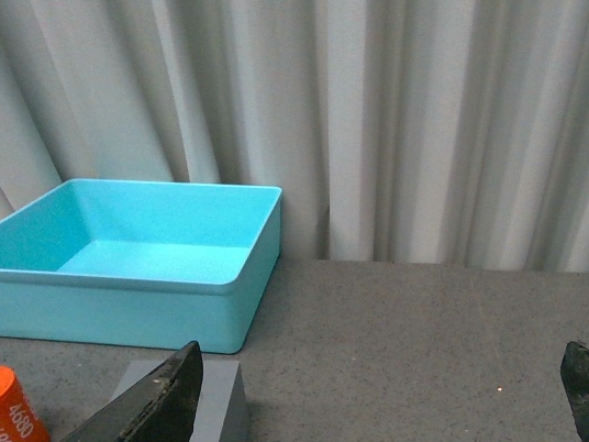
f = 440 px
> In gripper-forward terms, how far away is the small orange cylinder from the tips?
5.9 in
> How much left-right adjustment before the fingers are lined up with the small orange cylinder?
left: 10.4 in
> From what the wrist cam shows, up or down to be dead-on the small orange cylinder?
down
